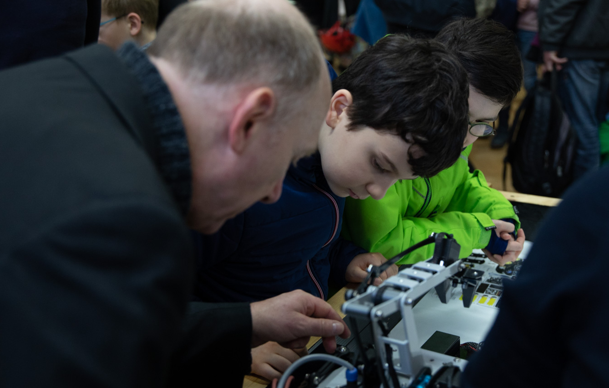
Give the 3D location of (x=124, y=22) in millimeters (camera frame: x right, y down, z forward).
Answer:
(-741, -703, 2417)

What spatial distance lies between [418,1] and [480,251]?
6.02 ft

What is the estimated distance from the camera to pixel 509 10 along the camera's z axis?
13.3ft

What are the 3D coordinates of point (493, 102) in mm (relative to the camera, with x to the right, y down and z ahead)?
(519, -251, 1626)

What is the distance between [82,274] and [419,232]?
49.4 inches

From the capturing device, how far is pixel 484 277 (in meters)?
1.52

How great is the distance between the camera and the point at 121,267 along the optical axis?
0.49 m

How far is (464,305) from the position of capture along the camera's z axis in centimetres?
134

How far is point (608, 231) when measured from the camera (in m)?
0.53

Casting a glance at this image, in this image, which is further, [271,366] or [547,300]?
[271,366]

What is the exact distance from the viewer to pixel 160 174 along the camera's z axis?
0.66 m

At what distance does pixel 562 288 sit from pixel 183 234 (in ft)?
1.17

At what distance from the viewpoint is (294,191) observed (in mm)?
1287

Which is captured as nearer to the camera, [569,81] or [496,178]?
[569,81]

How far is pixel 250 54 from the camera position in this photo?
0.69m

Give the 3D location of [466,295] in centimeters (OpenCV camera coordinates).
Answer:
(36, 23, 132)

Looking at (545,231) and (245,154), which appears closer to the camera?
(545,231)

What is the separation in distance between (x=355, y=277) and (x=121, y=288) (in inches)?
43.3

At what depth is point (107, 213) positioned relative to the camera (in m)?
0.49

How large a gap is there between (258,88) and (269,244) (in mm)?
617

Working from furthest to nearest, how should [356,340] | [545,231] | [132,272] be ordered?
1. [356,340]
2. [545,231]
3. [132,272]

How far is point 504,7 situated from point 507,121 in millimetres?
1001

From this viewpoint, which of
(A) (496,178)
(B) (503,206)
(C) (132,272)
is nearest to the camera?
(C) (132,272)
